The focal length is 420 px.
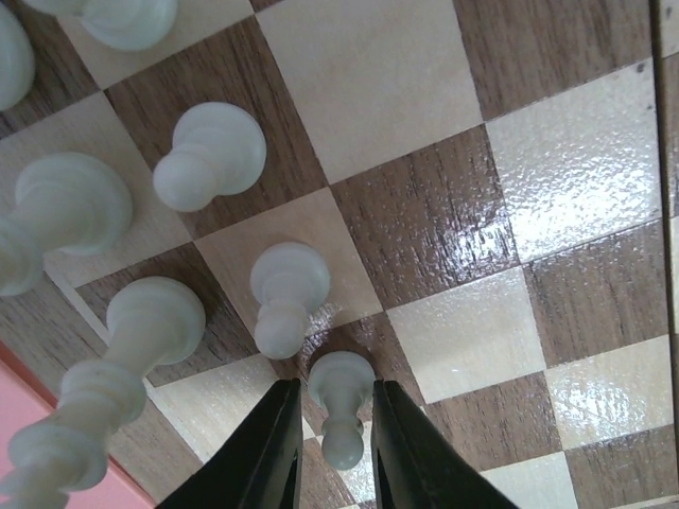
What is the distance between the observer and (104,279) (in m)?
0.088

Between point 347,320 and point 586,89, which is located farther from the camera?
point 347,320

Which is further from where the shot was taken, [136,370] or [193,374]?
[193,374]

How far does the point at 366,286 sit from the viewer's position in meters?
0.088

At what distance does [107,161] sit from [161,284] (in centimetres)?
2.6

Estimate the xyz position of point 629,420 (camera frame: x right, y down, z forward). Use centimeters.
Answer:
(7.5, 4.2, 10.5)

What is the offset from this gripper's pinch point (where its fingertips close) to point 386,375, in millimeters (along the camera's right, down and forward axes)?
(12, -6, 4)

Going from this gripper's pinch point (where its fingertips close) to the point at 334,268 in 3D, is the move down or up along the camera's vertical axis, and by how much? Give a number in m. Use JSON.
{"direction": "up", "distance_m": 0.032}

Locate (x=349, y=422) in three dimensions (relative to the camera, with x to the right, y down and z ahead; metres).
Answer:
(0.003, 0.035, 0.087)

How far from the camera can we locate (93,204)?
0.072 m

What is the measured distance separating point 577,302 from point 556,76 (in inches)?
1.87

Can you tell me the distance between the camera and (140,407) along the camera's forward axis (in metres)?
0.069

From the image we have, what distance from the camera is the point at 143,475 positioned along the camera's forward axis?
116 mm

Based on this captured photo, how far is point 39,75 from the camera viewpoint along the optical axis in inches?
2.75

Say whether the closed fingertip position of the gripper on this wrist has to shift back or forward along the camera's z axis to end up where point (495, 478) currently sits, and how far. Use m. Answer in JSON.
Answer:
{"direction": "forward", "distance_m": 0.020}

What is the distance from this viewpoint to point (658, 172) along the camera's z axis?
77 millimetres

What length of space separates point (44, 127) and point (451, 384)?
10.0 cm

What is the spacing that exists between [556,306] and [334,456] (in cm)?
5.7

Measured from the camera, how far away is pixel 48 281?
0.289 feet

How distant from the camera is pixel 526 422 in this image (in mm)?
106

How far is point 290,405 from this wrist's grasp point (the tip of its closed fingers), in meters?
0.019

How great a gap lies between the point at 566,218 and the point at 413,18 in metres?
0.047

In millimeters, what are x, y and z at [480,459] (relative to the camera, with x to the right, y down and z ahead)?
(39, 55, 112)

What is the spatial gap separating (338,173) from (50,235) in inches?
1.94
